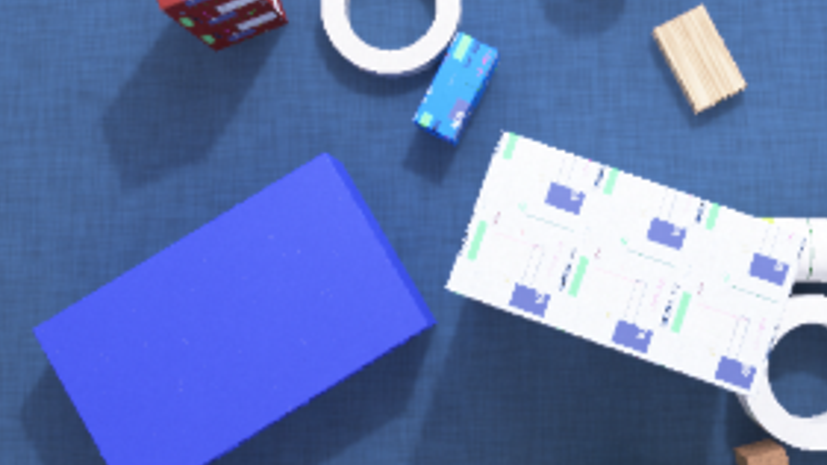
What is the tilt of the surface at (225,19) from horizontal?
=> 90 deg
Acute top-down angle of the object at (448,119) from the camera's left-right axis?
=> 63 deg
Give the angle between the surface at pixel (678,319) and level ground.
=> 0 deg
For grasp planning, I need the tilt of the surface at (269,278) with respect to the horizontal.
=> 0 deg
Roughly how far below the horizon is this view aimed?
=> 84 deg
